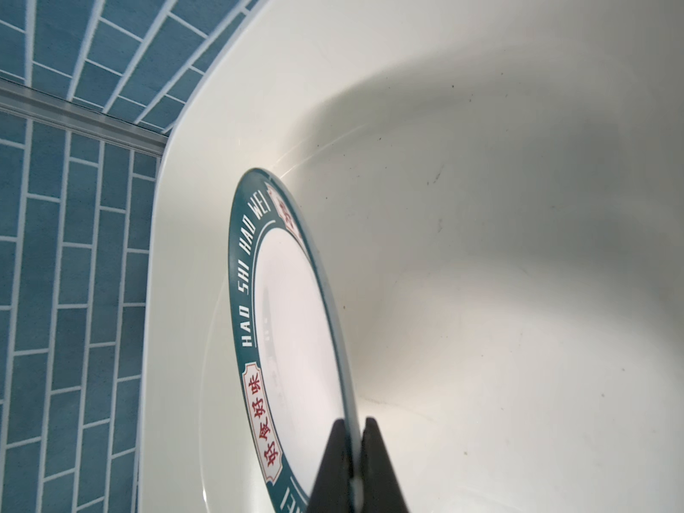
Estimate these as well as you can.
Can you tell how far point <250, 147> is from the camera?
0.225 metres.
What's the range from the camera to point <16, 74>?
0.402 metres.
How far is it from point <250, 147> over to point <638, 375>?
0.249 metres.
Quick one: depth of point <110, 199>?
0.515 metres.
